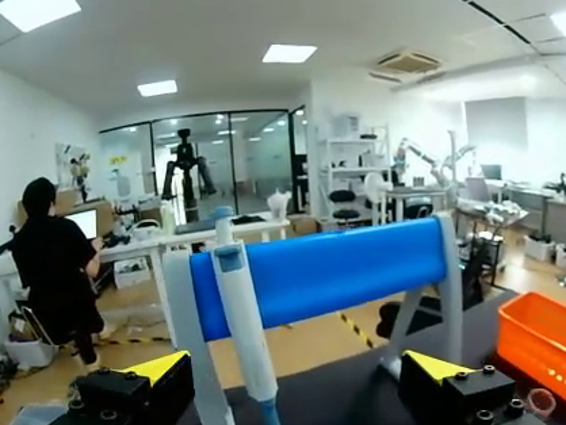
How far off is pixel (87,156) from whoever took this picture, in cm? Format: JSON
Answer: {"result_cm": 414}
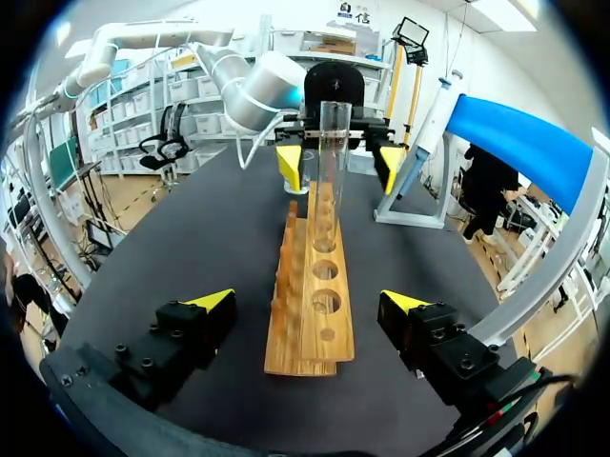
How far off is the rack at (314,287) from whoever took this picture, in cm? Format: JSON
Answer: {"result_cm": 15}
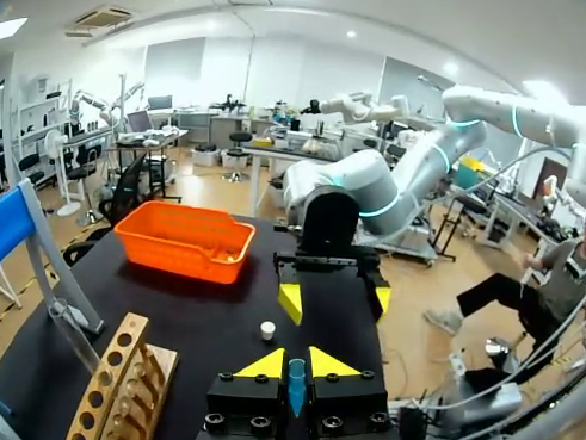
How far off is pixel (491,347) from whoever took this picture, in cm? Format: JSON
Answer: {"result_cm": 124}
